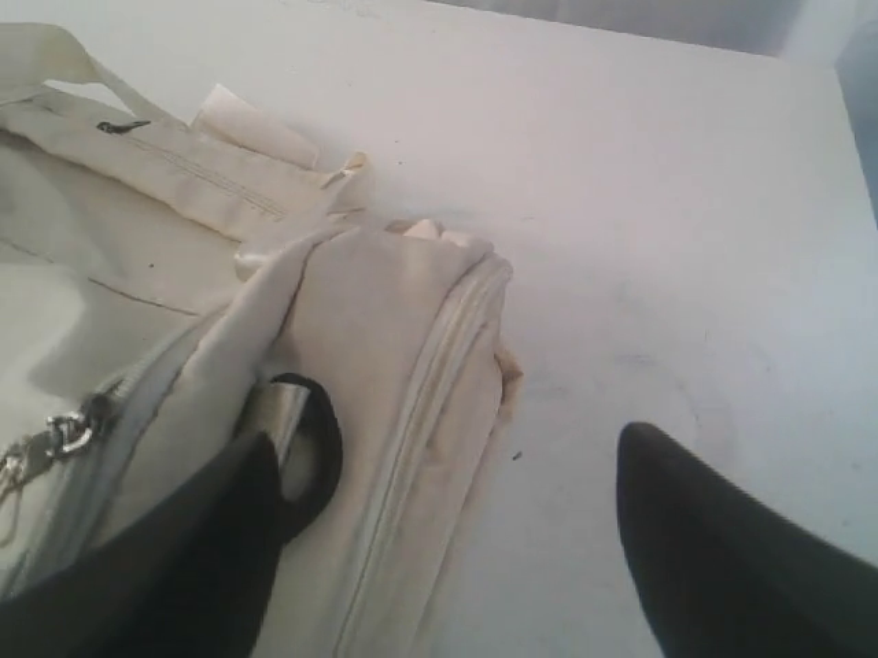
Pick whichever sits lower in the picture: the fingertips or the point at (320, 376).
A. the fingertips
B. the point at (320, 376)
A
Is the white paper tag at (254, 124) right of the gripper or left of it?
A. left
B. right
A
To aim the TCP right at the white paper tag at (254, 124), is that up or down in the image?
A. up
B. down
A
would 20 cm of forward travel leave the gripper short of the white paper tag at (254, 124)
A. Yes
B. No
A
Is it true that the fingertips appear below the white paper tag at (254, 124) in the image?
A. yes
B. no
A
